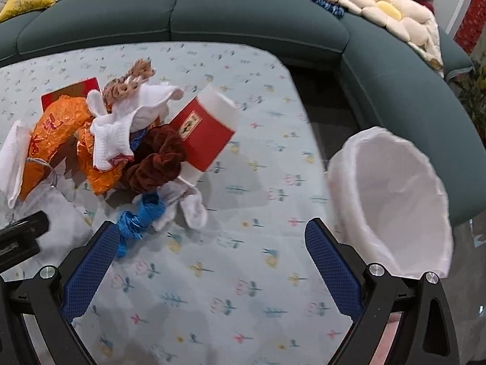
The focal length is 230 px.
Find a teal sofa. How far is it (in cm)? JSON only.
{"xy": [249, 18], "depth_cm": 68.6}
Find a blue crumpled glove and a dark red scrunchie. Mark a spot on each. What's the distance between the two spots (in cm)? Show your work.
Blue crumpled glove: pixel (138, 221), depth ~ 19.3 cm
Dark red scrunchie: pixel (157, 166), depth ~ 18.6 cm
Gap in the image plane ~ 5.4 cm
Depth gap = 19.3 - 18.6 = 0.7 cm
Distance = sqrt(gap in the image plane**2 + depth gap**2) = sqrt(5.4**2 + 0.7**2) = 5.4 cm
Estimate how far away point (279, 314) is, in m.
0.18
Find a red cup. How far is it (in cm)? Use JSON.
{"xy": [208, 129], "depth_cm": 20.9}
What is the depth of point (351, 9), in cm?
84.0
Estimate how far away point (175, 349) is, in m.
0.15
